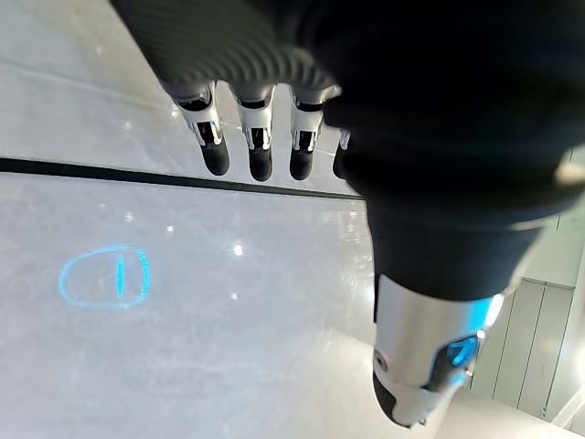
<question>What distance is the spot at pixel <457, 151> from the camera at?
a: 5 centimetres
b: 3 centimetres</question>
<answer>a</answer>
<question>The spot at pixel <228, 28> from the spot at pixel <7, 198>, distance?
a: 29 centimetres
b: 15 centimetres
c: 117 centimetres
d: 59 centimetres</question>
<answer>b</answer>
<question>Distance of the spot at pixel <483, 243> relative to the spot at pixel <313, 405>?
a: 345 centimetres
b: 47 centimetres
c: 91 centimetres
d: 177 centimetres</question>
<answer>b</answer>
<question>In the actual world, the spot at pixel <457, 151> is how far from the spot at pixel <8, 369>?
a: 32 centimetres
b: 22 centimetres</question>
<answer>b</answer>
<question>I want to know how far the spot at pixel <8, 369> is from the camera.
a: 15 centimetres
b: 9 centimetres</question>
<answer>a</answer>
